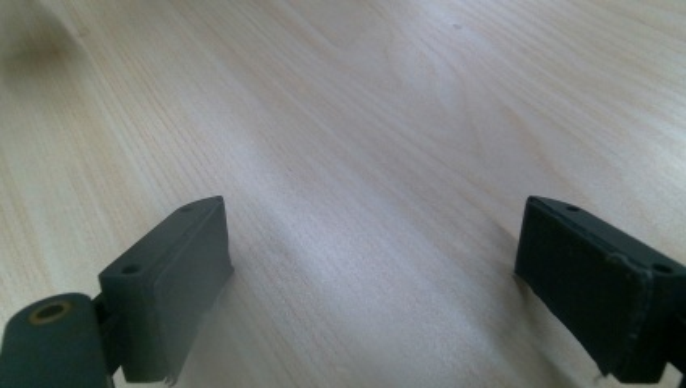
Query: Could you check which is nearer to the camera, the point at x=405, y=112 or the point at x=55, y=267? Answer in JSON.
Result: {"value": "point at x=55, y=267"}
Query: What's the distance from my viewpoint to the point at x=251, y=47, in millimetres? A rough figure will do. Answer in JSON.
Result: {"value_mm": 146}
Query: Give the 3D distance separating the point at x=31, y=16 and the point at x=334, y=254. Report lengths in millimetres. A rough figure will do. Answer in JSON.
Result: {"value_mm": 174}
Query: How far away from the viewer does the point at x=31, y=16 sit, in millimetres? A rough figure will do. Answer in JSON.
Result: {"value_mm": 156}
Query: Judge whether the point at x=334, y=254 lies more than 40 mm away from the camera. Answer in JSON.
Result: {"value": true}
